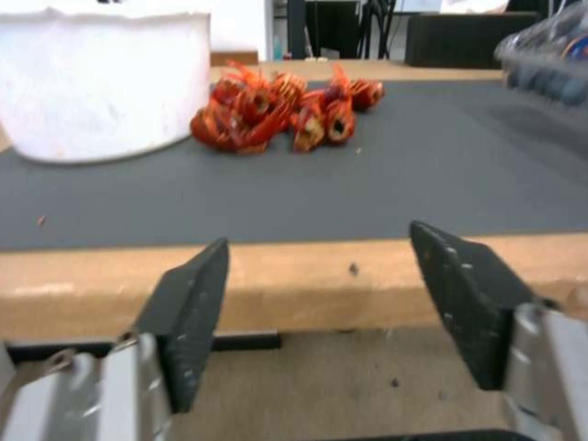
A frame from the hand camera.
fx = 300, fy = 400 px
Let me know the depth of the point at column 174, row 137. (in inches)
11.1

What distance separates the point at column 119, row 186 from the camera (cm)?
22.4

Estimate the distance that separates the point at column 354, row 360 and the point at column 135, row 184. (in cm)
94.2

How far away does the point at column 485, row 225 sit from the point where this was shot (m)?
0.185

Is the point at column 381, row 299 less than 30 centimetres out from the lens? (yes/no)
Yes

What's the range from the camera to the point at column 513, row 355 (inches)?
3.3

